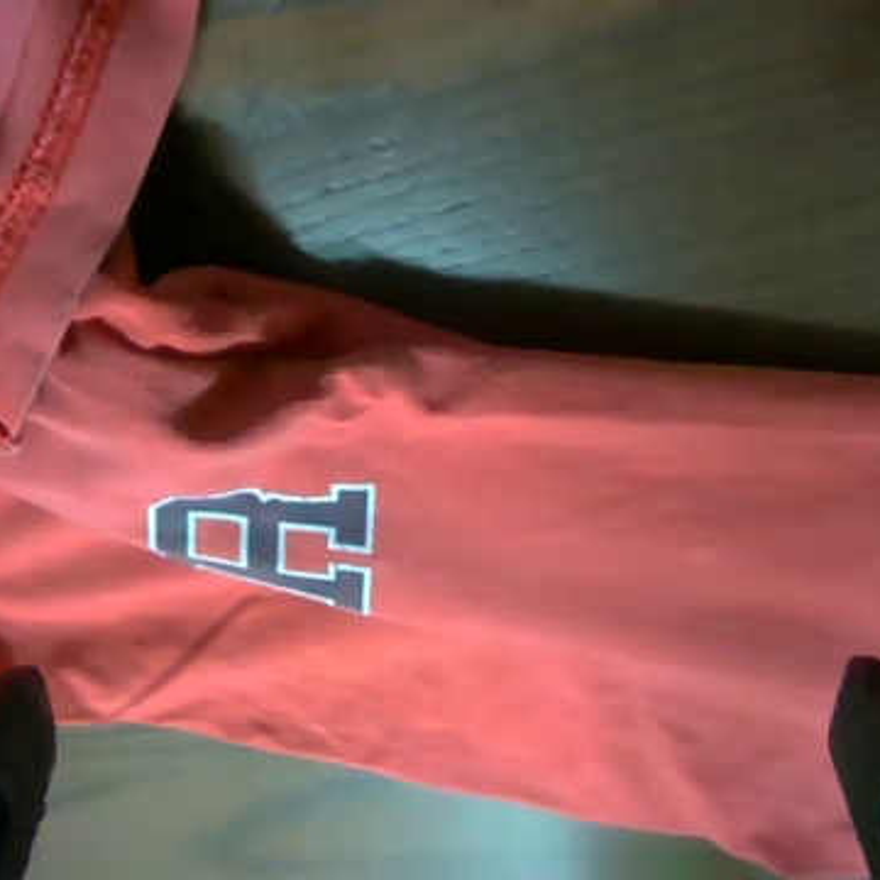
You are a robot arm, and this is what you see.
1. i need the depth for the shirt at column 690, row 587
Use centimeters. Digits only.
19.7
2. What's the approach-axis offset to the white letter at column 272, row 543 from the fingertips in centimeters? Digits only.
8.4
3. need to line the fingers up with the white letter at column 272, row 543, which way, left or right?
left
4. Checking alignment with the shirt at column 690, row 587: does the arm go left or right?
right
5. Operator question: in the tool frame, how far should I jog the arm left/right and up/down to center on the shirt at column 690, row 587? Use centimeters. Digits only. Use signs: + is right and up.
(6.3, -4.5)
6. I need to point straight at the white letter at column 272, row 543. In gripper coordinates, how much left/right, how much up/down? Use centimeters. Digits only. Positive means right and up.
(-3.8, -2.7)
